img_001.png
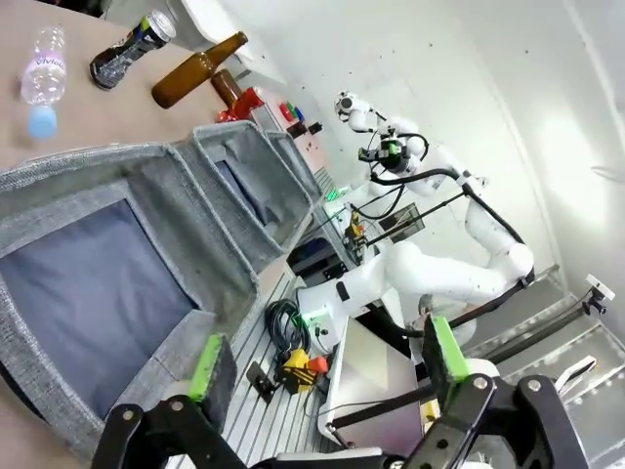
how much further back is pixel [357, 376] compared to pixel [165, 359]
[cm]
67.5

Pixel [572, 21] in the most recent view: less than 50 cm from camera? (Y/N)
N.

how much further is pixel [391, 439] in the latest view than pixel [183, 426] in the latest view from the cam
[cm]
74.3

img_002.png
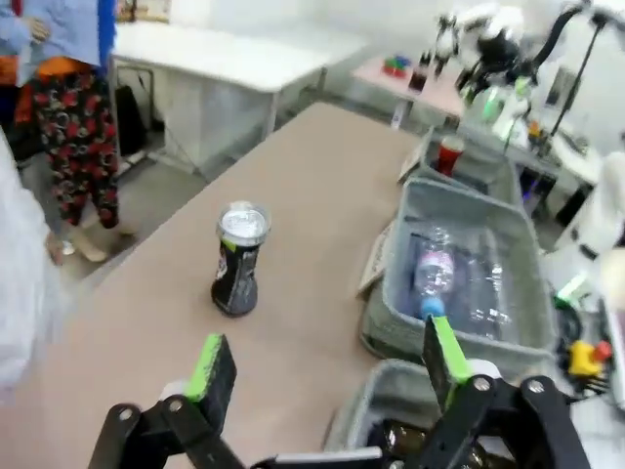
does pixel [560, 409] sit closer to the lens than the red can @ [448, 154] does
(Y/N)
Y.

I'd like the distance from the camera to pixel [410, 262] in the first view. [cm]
88.1

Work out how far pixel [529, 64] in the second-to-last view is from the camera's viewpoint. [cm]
210.3

